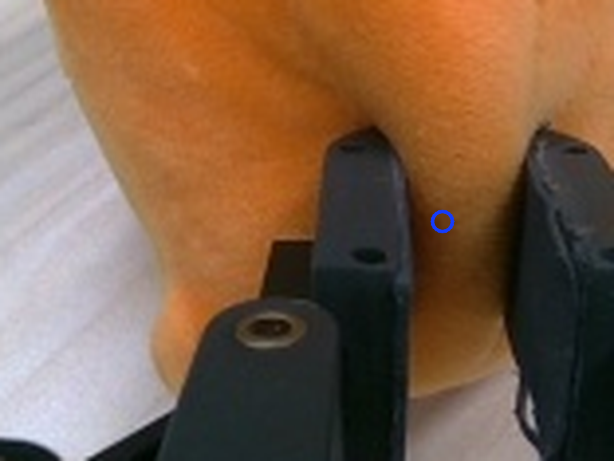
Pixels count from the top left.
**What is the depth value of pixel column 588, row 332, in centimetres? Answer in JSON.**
{"result_cm": 7.3}

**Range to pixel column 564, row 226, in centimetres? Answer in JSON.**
{"result_cm": 7.9}

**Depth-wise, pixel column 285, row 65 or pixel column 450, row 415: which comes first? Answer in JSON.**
{"result": "pixel column 285, row 65"}

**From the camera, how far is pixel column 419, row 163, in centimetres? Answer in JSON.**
{"result_cm": 9.4}

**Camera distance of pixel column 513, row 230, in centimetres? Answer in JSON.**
{"result_cm": 9.8}

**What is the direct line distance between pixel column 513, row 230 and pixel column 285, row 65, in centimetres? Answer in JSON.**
{"result_cm": 3.3}

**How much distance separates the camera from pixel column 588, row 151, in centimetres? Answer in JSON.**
{"result_cm": 9.2}

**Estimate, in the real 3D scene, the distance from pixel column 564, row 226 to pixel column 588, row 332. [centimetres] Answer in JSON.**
{"result_cm": 1.1}

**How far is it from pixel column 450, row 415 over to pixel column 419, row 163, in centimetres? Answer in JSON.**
{"result_cm": 7.2}

